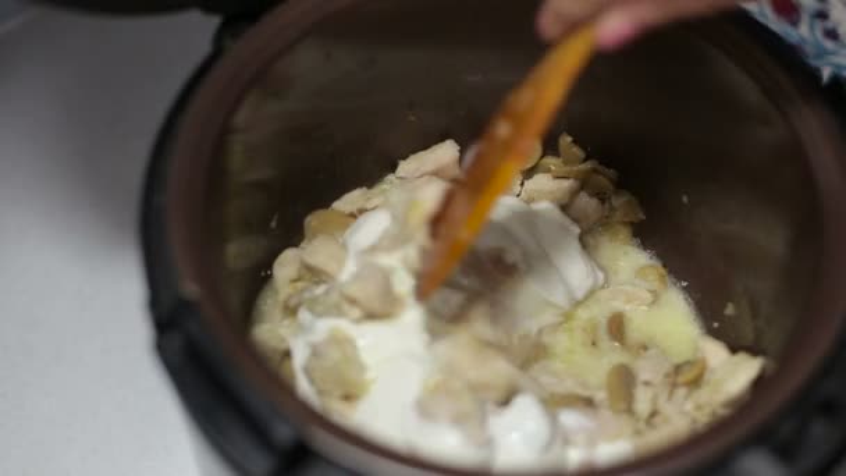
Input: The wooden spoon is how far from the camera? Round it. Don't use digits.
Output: Sixty-one centimetres
